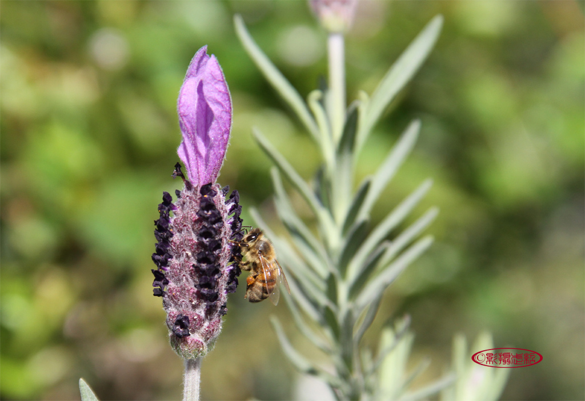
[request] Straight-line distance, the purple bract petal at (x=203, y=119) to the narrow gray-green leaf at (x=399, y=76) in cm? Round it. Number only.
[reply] 5
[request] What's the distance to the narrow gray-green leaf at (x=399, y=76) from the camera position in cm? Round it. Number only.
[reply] 14
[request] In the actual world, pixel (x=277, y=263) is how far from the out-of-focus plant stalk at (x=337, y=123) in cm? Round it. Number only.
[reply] 3
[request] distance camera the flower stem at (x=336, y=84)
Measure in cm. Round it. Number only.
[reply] 13
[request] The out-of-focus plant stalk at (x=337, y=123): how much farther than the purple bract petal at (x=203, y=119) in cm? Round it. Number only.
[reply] 3
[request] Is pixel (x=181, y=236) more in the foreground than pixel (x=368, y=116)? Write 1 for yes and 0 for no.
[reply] 1
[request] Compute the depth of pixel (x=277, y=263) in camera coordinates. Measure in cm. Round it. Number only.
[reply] 14
